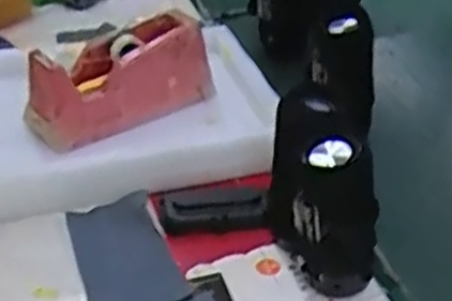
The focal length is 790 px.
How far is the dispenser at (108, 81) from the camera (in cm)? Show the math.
Endpoints: (24, 110), (207, 57)
Actual size ≈ 21.2 cm
Apparent size = √((207 − 24)² + (110 − 57)²) = 191 px
Depth = focal length × actual size / apparent size = 790 × 21.2 / 191 = 87.7 cm
